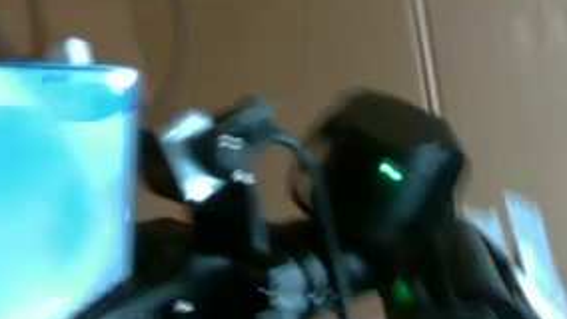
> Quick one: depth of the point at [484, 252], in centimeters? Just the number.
38
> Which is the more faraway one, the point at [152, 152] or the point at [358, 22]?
point at [358, 22]
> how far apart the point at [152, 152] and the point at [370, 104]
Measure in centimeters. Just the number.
12
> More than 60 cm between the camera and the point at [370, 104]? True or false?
False
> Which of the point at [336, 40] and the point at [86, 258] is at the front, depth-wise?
point at [86, 258]
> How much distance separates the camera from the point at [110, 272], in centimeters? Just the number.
28
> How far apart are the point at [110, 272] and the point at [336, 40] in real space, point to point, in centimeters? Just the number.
79
